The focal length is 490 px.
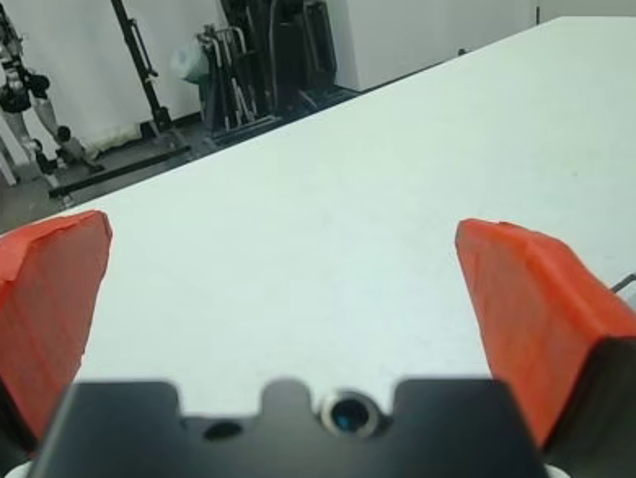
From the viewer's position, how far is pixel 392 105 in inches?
28.64

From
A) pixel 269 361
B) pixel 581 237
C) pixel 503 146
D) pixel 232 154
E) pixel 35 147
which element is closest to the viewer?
pixel 269 361

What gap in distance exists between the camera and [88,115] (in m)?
3.314

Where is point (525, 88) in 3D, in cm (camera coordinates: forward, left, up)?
(67.8, -27.2, 19.6)

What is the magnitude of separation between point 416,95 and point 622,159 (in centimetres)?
34.8

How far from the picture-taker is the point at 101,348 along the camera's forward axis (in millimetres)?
338

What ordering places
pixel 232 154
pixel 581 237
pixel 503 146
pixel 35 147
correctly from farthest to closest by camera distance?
pixel 35 147
pixel 232 154
pixel 503 146
pixel 581 237

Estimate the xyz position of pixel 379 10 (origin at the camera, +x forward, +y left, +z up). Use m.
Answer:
(3.241, -0.382, 1.443)

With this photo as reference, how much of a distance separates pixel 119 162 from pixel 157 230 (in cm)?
291.1

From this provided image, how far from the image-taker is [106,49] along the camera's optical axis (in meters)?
3.191

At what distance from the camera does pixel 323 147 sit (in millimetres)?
621

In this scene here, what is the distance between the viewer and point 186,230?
48.3 centimetres

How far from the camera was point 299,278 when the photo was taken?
375 millimetres

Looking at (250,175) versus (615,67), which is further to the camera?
(615,67)

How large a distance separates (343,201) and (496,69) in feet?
1.516

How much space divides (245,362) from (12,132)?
132.45 inches

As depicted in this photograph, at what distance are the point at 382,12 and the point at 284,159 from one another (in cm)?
299.1

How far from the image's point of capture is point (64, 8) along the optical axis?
3.010m

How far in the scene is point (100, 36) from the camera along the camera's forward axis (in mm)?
3144

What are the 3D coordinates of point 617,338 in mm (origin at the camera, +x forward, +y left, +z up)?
(76, -45, -15)

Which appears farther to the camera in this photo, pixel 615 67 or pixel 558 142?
pixel 615 67

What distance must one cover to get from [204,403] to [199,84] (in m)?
3.265

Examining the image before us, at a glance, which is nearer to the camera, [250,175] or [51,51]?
[250,175]
